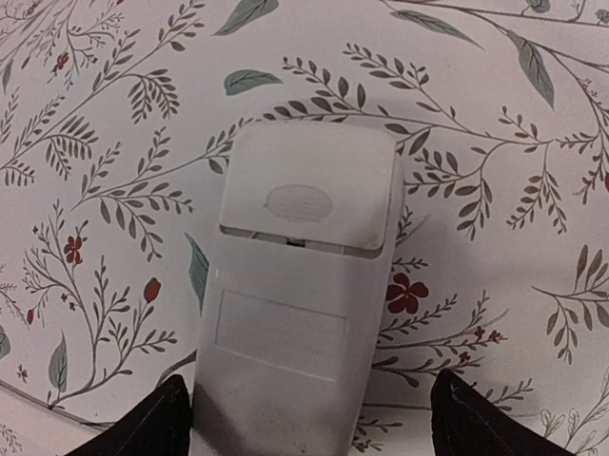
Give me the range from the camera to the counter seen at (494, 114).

4.2 inches

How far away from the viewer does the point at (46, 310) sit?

4.6 inches

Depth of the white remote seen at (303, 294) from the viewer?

3.4 inches

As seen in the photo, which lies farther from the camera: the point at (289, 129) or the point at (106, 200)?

The point at (106, 200)

